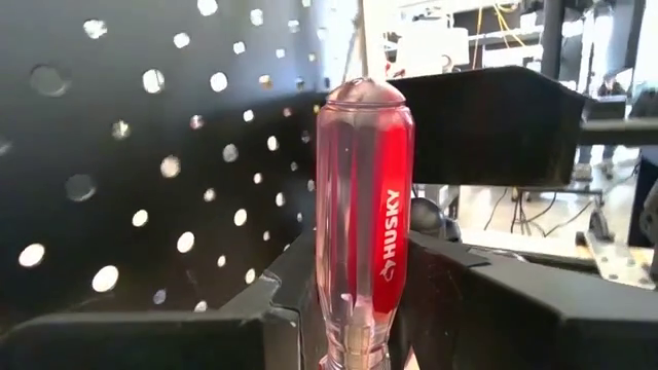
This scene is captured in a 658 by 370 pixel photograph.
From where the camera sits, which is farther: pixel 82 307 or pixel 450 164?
pixel 450 164

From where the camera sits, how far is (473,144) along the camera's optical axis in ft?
0.507

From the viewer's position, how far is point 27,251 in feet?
0.223

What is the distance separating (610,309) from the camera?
4.2 centimetres

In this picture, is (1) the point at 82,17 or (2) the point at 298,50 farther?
(2) the point at 298,50

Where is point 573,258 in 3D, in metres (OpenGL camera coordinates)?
(0.371, -0.108, -0.507)

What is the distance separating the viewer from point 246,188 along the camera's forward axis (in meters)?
0.124

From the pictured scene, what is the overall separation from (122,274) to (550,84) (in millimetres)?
163

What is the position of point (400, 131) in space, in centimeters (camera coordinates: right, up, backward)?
(1.4, 1.2, -6.9)

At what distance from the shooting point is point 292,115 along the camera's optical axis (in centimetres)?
14.8

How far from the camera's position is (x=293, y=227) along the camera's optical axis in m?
0.153

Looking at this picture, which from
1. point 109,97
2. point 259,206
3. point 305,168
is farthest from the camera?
point 305,168

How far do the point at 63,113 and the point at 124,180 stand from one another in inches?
0.78

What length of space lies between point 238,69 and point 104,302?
8.3 centimetres

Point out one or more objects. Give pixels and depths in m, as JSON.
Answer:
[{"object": "red-handled screwdriver", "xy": [359, 222], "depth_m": 0.074}]

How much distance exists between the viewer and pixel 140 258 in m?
0.089

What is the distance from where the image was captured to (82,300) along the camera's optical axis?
0.077 metres

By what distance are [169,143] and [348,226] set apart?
0.058 m
